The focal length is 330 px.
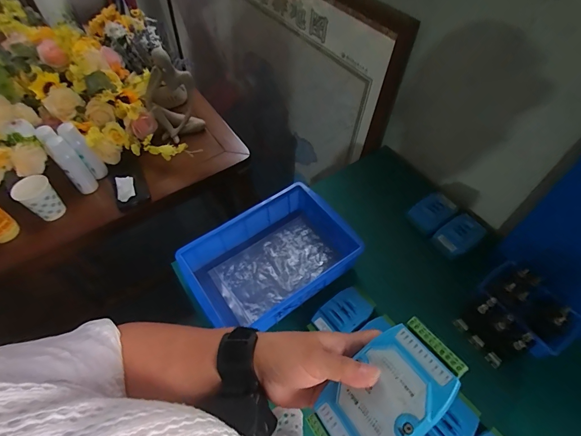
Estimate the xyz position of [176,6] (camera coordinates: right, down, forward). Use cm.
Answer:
(-72.3, -134.0, 211.9)

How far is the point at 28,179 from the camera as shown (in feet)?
2.485

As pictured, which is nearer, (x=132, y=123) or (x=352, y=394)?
(x=352, y=394)

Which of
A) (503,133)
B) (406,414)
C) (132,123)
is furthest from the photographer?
(132,123)

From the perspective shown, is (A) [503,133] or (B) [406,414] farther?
(A) [503,133]

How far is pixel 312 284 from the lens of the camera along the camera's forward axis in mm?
569

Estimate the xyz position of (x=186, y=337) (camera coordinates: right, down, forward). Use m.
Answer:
(-0.103, 0.117, 0.328)

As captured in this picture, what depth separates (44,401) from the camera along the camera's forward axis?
19.6cm

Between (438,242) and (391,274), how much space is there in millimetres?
117

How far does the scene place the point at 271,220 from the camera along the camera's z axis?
2.345 ft

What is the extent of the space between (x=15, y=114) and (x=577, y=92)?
1.120m

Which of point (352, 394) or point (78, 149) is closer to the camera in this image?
point (352, 394)

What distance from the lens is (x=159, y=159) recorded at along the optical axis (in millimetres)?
865

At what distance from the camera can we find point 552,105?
543 millimetres

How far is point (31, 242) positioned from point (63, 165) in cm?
19.9

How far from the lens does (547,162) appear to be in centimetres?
58.2

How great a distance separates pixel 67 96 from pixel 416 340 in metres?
1.015

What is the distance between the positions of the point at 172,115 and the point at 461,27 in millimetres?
710

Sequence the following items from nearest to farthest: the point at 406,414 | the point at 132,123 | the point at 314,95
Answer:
the point at 406,414
the point at 132,123
the point at 314,95

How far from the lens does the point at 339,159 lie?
1.010 m

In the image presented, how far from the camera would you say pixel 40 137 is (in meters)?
0.757

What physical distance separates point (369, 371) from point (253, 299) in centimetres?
39.5

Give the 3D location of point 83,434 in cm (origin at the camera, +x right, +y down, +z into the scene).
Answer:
(-11.4, 11.9, 18.3)
